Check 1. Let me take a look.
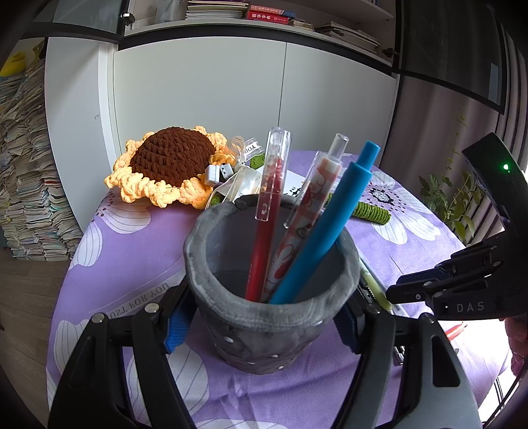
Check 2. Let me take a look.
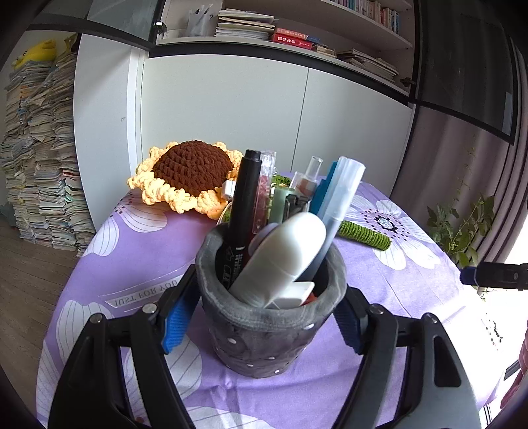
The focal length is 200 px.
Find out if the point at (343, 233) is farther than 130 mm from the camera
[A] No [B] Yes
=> [B]
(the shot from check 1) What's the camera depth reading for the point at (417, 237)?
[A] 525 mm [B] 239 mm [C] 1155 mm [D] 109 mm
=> [B]
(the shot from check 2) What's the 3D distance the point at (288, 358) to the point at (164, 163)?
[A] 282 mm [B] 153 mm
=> [A]
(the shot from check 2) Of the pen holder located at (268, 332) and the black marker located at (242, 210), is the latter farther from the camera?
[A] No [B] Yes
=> [B]
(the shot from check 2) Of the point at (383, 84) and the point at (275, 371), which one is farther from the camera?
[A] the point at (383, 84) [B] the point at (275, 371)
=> [A]
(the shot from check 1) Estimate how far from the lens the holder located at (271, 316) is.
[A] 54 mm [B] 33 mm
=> [A]
